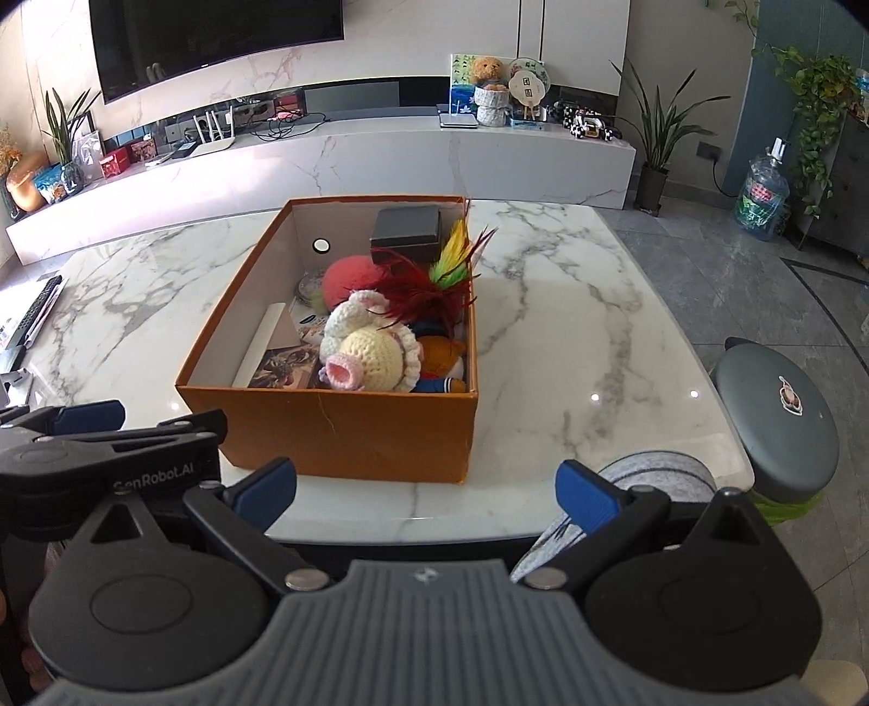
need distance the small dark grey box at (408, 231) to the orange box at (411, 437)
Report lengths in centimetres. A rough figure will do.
23 cm
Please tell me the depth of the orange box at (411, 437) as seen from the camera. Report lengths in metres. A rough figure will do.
0.28 m
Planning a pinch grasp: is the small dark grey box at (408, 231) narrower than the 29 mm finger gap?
nope
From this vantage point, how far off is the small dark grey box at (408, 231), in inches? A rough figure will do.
16 in
